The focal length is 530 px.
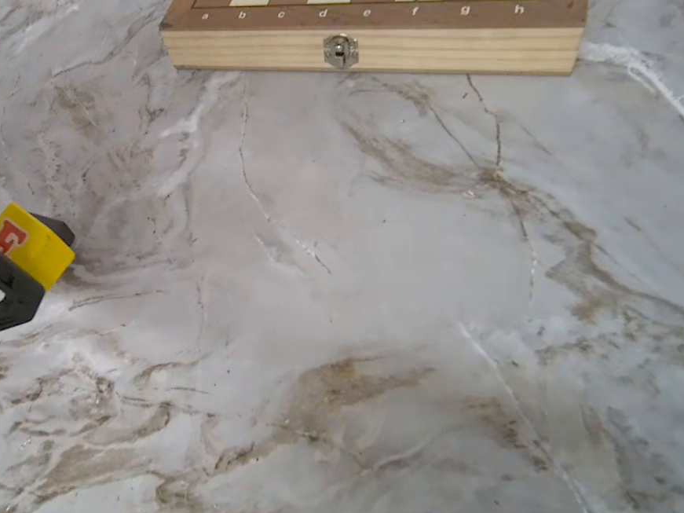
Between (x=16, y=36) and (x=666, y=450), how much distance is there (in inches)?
19.36

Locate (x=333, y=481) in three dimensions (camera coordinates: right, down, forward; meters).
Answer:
(-0.005, 0.084, 0.211)

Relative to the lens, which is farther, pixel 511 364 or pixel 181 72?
pixel 181 72

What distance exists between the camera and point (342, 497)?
207 mm

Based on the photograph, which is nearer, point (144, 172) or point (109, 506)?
point (109, 506)

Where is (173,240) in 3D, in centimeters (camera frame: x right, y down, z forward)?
(-9.5, -0.8, 28.1)

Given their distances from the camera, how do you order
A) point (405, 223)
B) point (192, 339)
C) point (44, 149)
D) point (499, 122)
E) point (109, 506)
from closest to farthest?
point (109, 506) → point (192, 339) → point (405, 223) → point (499, 122) → point (44, 149)

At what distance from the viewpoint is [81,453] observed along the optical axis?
0.220 meters

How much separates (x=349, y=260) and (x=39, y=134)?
24.0 cm

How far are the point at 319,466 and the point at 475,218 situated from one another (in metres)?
0.133

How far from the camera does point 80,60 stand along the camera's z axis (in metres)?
0.378

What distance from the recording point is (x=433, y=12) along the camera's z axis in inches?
12.12

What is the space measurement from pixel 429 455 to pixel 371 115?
0.179m

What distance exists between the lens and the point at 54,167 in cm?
32.1

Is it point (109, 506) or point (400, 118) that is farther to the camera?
point (400, 118)

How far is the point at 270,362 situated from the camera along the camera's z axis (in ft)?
0.785

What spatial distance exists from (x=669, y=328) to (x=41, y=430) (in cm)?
27.3

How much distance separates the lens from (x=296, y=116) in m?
0.321

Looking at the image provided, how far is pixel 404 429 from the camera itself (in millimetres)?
221

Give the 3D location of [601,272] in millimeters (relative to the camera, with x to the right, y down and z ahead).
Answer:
(105, 8, 253)

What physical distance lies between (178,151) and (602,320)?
0.766ft

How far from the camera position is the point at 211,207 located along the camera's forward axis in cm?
29.1

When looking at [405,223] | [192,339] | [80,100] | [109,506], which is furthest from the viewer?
[80,100]
